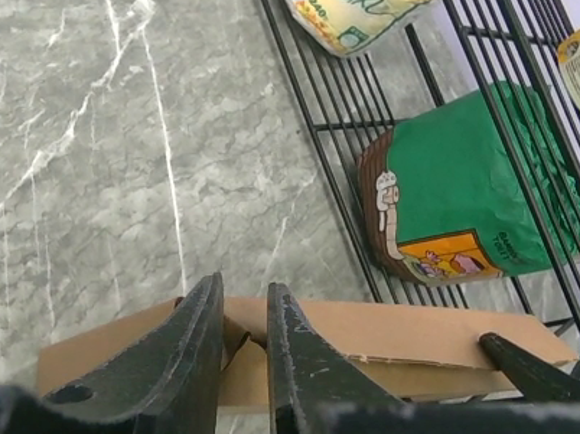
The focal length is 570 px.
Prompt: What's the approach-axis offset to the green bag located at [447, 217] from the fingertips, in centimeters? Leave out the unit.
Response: 14.8

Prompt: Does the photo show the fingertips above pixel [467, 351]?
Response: yes

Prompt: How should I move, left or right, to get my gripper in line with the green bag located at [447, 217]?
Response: right

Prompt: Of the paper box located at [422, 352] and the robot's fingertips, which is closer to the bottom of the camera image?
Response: the paper box located at [422, 352]

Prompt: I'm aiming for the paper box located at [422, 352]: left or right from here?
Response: right

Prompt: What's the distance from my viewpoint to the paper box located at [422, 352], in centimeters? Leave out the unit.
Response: 19.2

